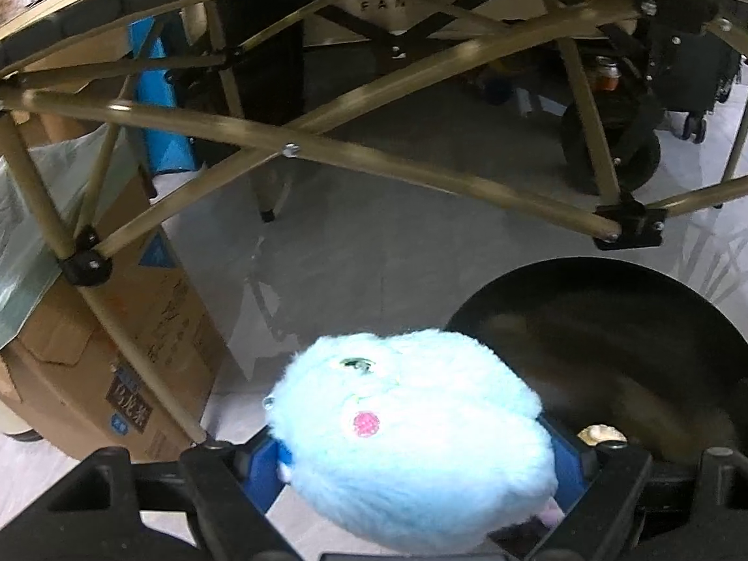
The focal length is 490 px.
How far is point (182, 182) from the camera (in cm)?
92.2
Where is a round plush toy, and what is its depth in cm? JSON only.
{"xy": [415, 440], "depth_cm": 10.9}
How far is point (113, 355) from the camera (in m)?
0.394
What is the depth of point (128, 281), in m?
0.414
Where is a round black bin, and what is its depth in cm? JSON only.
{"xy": [615, 343], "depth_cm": 37.0}
